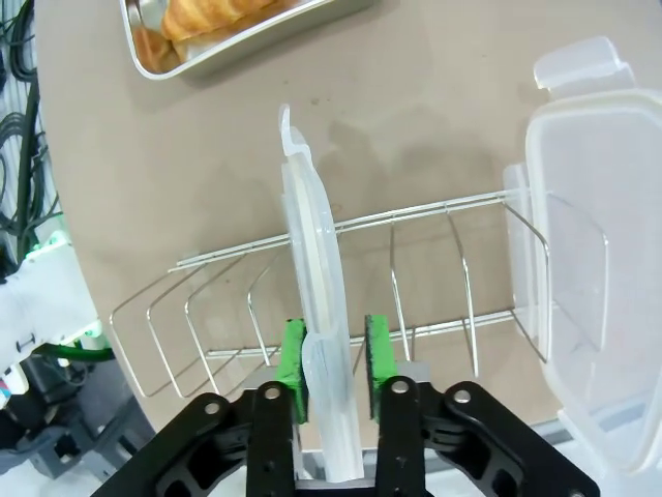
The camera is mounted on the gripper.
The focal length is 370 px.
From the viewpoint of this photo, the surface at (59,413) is 1.72 meters away.
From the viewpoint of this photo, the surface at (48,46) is 0.28 meters away.
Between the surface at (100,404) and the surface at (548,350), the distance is 2.27 meters.
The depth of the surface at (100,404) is 1.77 meters.
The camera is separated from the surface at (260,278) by 0.30 meters.
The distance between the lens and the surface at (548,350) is 0.23 meters.
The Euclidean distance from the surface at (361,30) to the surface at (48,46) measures 0.35 meters.
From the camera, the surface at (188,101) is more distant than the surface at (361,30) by 0.04 meters.
